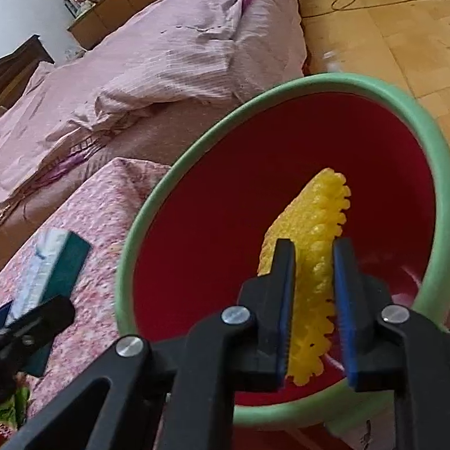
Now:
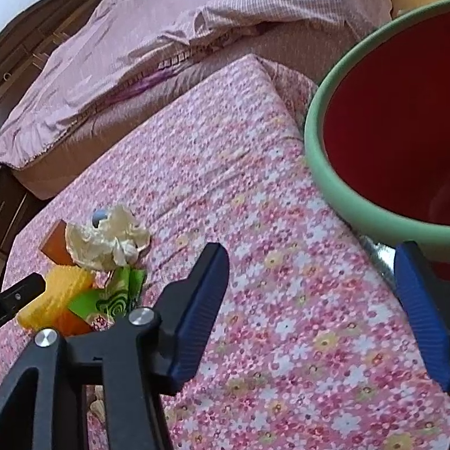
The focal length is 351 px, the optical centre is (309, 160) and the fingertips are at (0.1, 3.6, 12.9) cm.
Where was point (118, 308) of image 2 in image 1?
[12, 418]
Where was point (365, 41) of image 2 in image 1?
[201, 140]
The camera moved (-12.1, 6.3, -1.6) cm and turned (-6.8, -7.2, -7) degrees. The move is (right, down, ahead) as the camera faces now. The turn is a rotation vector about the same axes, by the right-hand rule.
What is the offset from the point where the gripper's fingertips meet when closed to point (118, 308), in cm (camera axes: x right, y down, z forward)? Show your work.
Same point in image 1: (12, 418)
Lens distortion: too large to triangulate
Depth ≈ 23.9 cm
Right of the camera ≈ -15.7 cm
Down from the camera ≈ 12.2 cm
Offset = (right, down, depth) − fingertips = (-15.7, 12.2, 23.9) − (0.1, 3.6, 12.9) = (-15.8, 8.6, 11.0) cm
Between the fingers? no
